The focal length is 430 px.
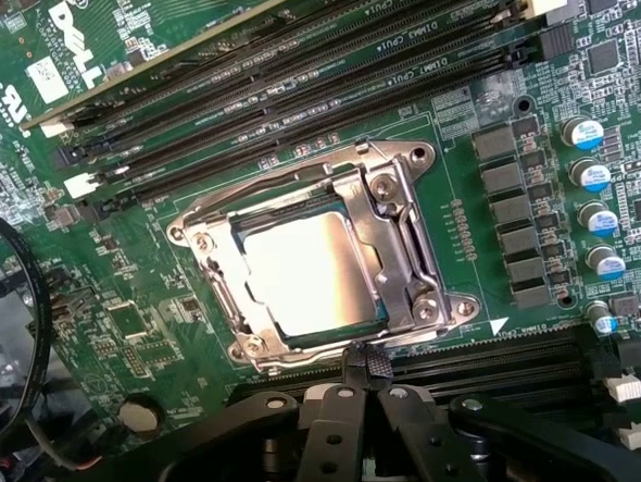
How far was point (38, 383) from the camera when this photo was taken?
0.17m

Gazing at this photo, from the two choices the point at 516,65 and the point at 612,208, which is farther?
the point at 612,208

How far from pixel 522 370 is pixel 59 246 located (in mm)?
192

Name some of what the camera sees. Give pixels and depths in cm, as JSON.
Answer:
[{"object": "socket", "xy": [319, 257], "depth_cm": 14.7}]

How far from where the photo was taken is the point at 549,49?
0.10 m

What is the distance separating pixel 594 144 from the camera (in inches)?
4.45

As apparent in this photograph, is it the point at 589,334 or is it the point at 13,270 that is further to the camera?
the point at 13,270

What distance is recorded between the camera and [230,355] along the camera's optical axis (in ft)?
0.60

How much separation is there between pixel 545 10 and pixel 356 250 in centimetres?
8.4

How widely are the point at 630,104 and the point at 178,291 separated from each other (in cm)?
16.8

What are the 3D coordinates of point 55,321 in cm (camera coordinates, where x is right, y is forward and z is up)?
(-11.1, 18.1, -3.4)

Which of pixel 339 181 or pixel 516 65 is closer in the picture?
pixel 516 65

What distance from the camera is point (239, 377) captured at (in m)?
0.19

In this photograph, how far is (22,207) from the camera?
18.0 centimetres

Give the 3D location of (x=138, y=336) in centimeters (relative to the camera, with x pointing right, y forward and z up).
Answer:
(-8.2, 19.4, -4.3)

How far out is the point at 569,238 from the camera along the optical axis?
0.13 metres

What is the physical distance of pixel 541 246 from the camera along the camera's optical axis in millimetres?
136

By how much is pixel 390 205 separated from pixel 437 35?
0.05 metres
